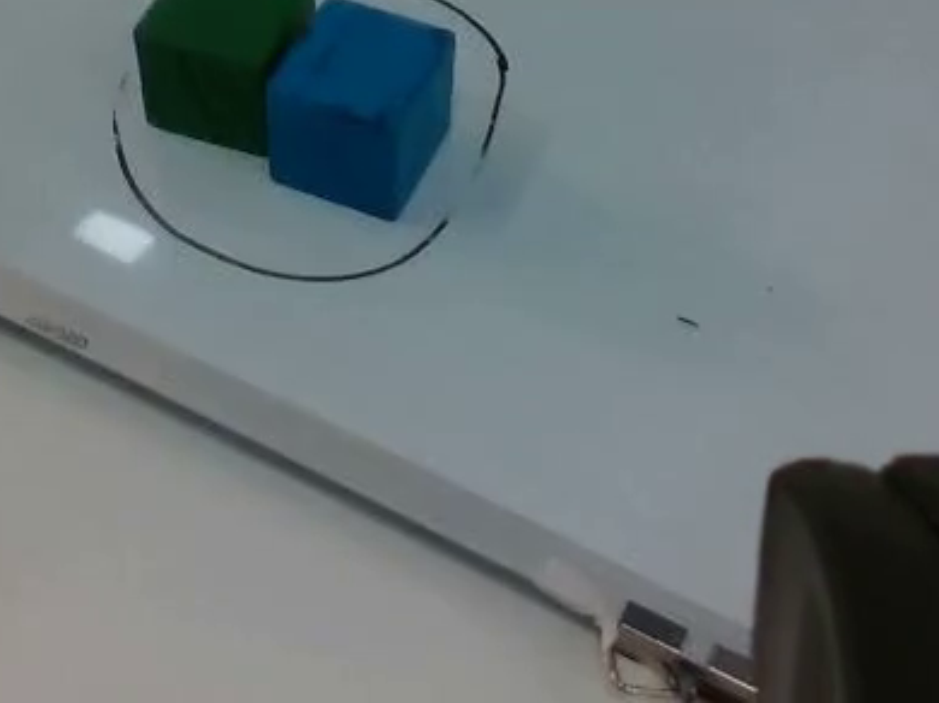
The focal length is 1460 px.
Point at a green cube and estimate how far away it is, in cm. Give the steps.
Position in the image: (225, 44)
Opposite edges: (140, 19), (275, 65)
Apparent size = sqrt((275 - 140)**2 + (65 - 19)**2) = 143 px
True size ~ 5.0 cm
Depth = focal length * true size / apparent size = 1460 * 5.0 / 143 = 51.0 cm
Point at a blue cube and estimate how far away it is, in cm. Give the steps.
Position in the image: (362, 102)
Opposite edges: (329, 201), (388, 12)
Apparent size = sqrt((388 - 329)**2 + (201 - 12)**2) = 198 px
True size ~ 6.7 cm
Depth = focal length * true size / apparent size = 1460 * 6.7 / 198 = 49.4 cm
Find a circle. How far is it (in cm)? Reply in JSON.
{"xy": [263, 256], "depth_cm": 49.0}
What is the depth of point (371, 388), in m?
0.453
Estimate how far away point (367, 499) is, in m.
0.432
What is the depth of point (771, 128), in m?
0.525
